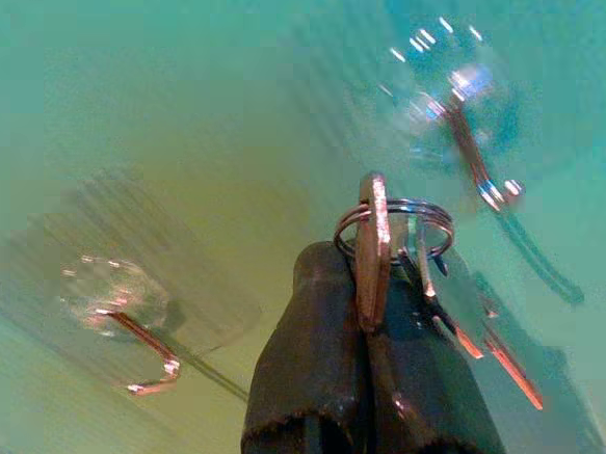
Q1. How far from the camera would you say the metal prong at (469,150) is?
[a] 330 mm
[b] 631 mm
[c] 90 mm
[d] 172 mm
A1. c

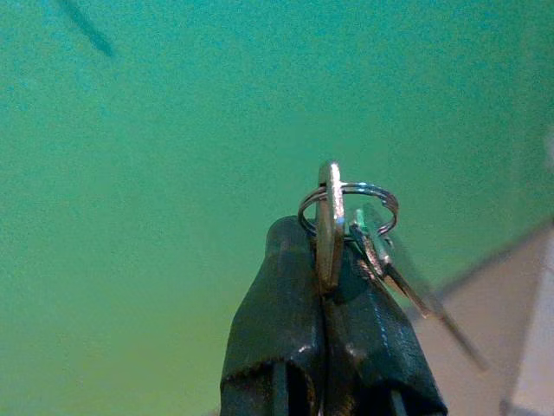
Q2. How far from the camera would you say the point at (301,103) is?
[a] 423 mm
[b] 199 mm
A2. b

